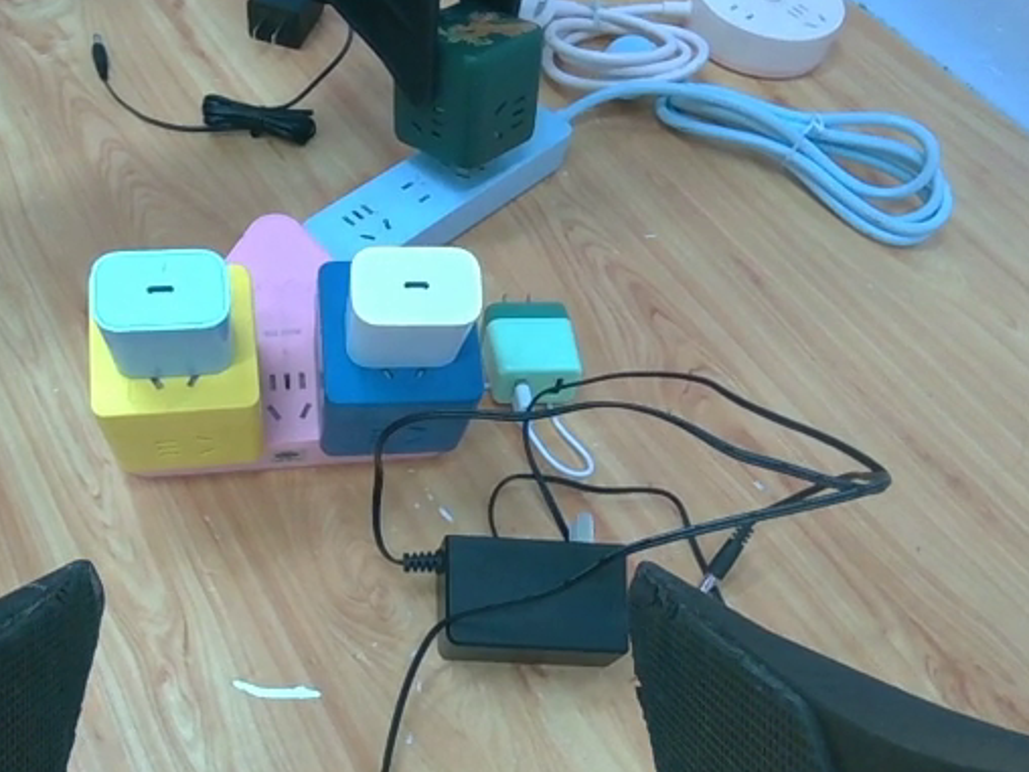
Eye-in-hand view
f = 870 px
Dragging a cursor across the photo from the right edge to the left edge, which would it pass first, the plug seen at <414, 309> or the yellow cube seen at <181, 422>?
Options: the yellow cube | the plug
the plug
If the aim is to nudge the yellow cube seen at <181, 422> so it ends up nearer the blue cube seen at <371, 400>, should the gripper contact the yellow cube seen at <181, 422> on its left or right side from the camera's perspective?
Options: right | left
left
